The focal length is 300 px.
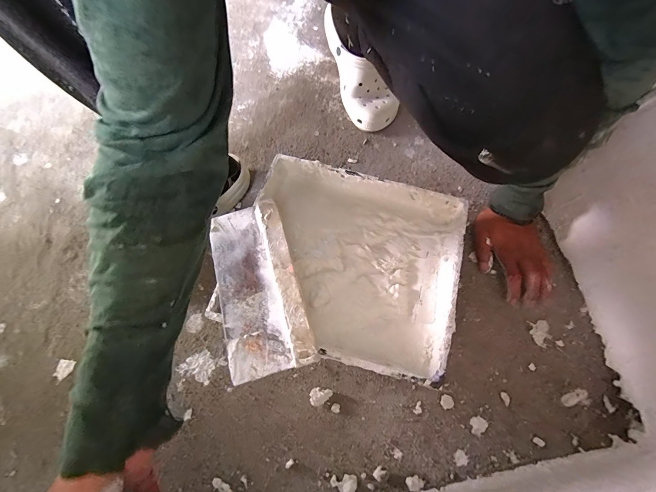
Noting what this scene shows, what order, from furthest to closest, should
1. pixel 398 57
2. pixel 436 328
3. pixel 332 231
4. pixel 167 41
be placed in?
1. pixel 332 231
2. pixel 436 328
3. pixel 398 57
4. pixel 167 41

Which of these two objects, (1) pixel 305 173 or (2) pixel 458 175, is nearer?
(1) pixel 305 173

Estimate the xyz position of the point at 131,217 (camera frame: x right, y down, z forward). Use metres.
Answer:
(-0.163, -0.024, 0.247)

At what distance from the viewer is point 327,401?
43.4 cm

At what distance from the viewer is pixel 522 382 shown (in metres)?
0.45

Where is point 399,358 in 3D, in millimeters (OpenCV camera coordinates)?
(99, 157, 416)

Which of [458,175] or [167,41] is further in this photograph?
[458,175]

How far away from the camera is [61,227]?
54.0 centimetres

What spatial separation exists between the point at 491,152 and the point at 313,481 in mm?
453

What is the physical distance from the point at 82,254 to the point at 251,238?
327mm

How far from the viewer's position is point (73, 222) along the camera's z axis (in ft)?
1.78

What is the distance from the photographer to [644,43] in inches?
9.79

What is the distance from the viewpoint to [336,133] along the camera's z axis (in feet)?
2.06

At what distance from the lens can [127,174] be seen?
0.24 meters

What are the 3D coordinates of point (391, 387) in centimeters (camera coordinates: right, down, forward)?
(9.4, 21.0, 44.2)

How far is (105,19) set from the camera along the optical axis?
0.550ft

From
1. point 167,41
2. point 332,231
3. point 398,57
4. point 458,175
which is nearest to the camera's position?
point 167,41

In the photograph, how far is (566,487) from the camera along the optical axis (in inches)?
12.91

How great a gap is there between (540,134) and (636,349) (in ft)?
1.22

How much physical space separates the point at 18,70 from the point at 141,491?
35.84 inches

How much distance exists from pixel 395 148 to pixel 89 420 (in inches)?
23.76

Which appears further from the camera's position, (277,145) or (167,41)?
(277,145)

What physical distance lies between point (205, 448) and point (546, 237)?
641 mm
